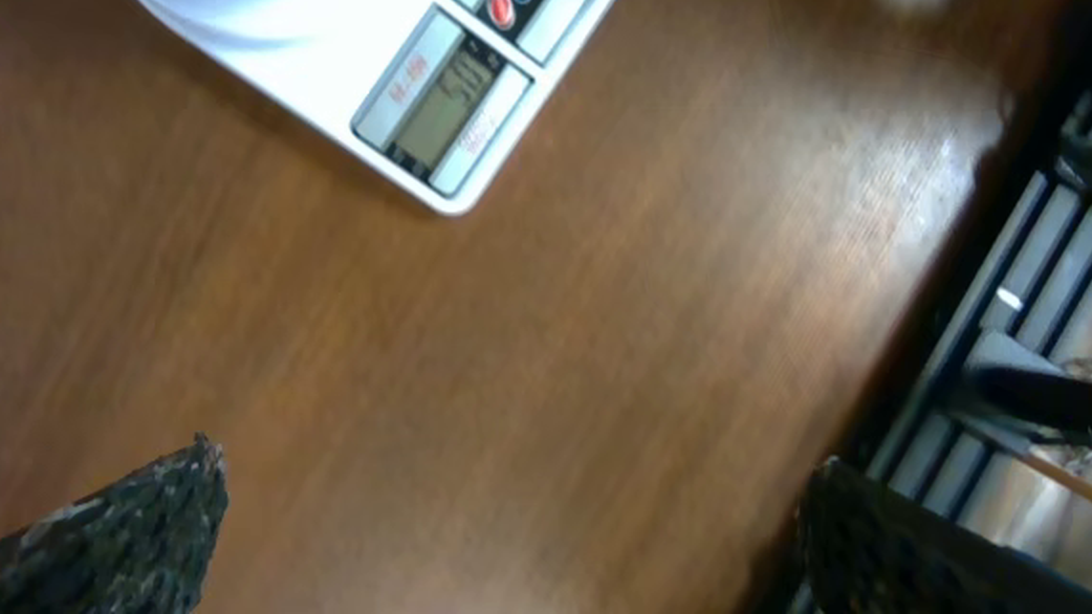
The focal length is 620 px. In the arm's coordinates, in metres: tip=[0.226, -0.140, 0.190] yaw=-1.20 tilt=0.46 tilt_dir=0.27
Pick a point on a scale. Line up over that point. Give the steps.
Scale: pixel (404, 29)
Spot straight below the gripper: (498, 343)
Gap right in the image ≈ -0.044 m
Gap up in the image ≈ 0.138 m
Image right, in the arm's axes = (cos(yaw), sin(yaw)) = (cos(-1.20), sin(-1.20)) = (0.362, -0.932)
Image up, in the arm's axes = (-sin(yaw), cos(yaw)) = (0.932, 0.362)
Move = gap right * image right + gap up * image up = -0.044 * (0.362, -0.932) + 0.138 * (0.932, 0.362) = (0.113, 0.091) m
New position = tip + move = (0.226, -0.140) + (0.113, 0.091) = (0.339, -0.049) m
Distance to move = sqrt(0.113^2 + 0.091^2) = 0.145 m
Already lined up (within 0.02 m)? 0.145 >= 0.02, so no
